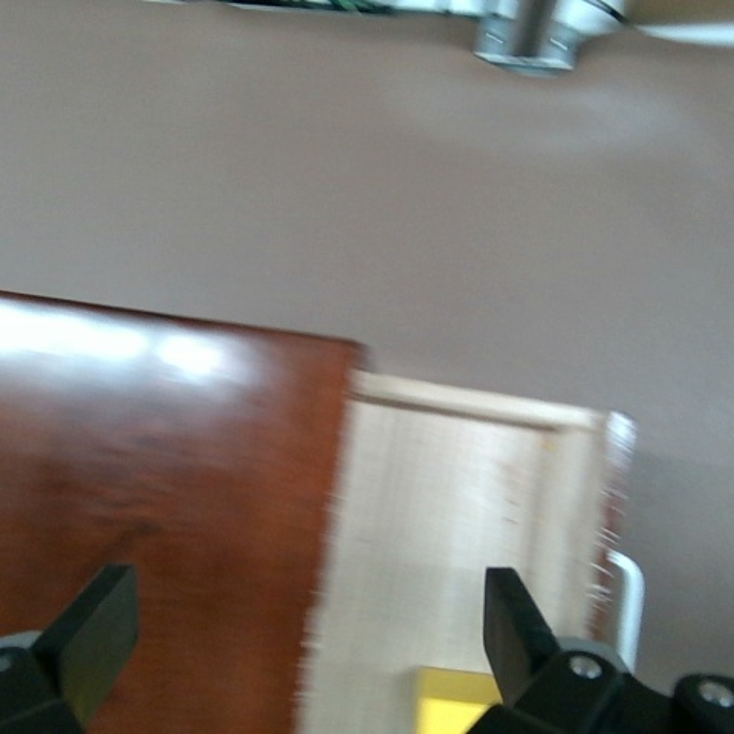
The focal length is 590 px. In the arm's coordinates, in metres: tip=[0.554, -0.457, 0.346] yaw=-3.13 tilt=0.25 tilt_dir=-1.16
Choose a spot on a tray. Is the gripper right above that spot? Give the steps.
Tray: pixel (465, 506)
Going straight down, the gripper lands at: (368, 515)
Gap right in the picture ≈ 0.065 m
Gap up in the picture ≈ 0.004 m
Picture right, in the arm's axes = (cos(yaw), sin(yaw)) = (cos(-3.13), sin(-3.13)) = (-1.000, -0.012)
Picture up, in the arm's axes = (-sin(yaw), cos(yaw)) = (0.012, -1.000)
Move = gap right * picture right + gap up * picture up = 0.065 * (-1.000, -0.012) + 0.004 * (0.012, -1.000) = (-0.065, -0.005) m
Goal = tip + move = (0.554, -0.457) + (-0.065, -0.005) = (0.489, -0.462) m
Length of the move = sqrt((-0.065)^2 + (-0.005)^2) = 0.065 m
Lined up (within 0.02 m)? 0.065 >= 0.02, so no
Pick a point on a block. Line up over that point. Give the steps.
Block: pixel (465, 705)
Going straight down, the gripper lands at: (368, 515)
Gap right in the picture ≈ 0.057 m
Gap up in the picture ≈ -0.104 m
Picture right, in the arm's axes = (cos(yaw), sin(yaw)) = (cos(-3.13), sin(-3.13)) = (-1.000, -0.012)
Picture up, in the arm's axes = (-sin(yaw), cos(yaw)) = (0.012, -1.000)
Move = gap right * picture right + gap up * picture up = 0.057 * (-1.000, -0.012) + (-0.104) * (0.012, -1.000) = (-0.058, 0.103) m
Goal = tip + move = (0.554, -0.457) + (-0.058, 0.103) = (0.496, -0.354) m
Length of the move = sqrt((-0.058)^2 + 0.103^2) = 0.118 m
Lined up already (within 0.02 m)? 0.118 >= 0.02, so no
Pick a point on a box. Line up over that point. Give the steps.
Box: pixel (115, 490)
Going straight down, the gripper lands at: (368, 515)
Gap right in the picture ≈ -0.129 m
Gap up in the picture ≈ 0.023 m
Picture right, in the arm's axes = (cos(yaw), sin(yaw)) = (cos(-3.13), sin(-3.13)) = (-1.000, -0.012)
Picture up, in the arm's axes = (-sin(yaw), cos(yaw)) = (0.012, -1.000)
Move = gap right * picture right + gap up * picture up = -0.129 * (-1.000, -0.012) + 0.023 * (0.012, -1.000) = (0.129, -0.021) m
Goal = tip + move = (0.554, -0.457) + (0.129, -0.021) = (0.683, -0.478) m
Length of the move = sqrt(0.129^2 + (-0.021)^2) = 0.131 m
Lined up already (within 0.02 m)? 0.131 >= 0.02, so no
